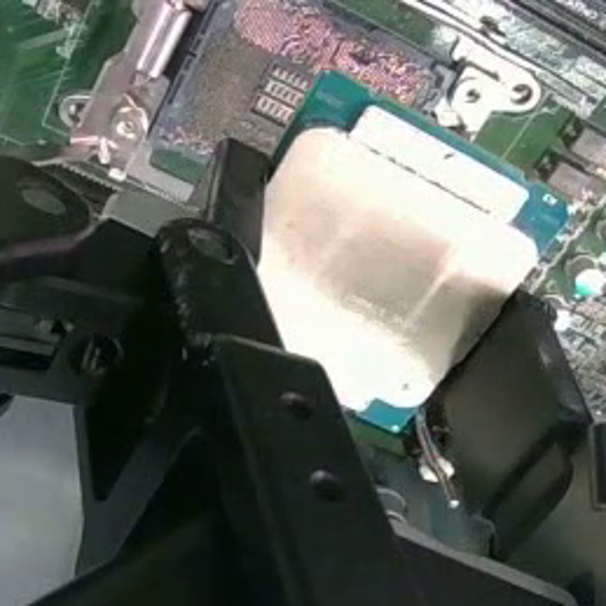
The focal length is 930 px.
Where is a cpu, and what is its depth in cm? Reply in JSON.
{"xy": [382, 258], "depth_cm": 14.7}
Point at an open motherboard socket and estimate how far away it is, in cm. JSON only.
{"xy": [295, 59], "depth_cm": 22.1}
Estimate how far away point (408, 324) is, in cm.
15.4
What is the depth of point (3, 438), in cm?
22.7
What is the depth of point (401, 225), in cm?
14.4
